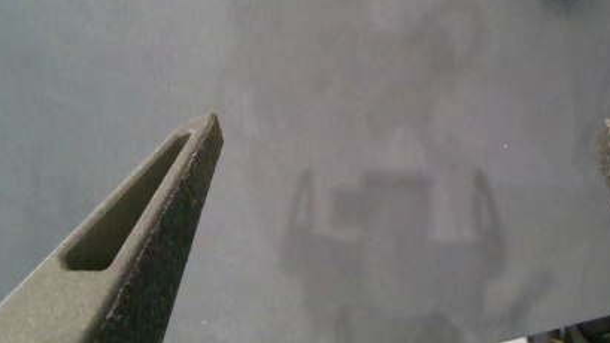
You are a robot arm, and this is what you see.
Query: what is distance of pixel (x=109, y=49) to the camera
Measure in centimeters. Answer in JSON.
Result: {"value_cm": 31.7}
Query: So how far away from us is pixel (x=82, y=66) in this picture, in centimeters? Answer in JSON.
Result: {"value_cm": 31.9}
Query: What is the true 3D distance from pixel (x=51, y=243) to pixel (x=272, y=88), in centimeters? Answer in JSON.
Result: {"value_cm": 16.7}
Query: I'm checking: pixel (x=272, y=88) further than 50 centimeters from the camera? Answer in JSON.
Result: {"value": false}
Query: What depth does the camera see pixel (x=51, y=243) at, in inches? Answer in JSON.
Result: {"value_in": 12.7}
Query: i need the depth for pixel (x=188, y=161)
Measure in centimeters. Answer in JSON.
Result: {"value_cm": 10.6}
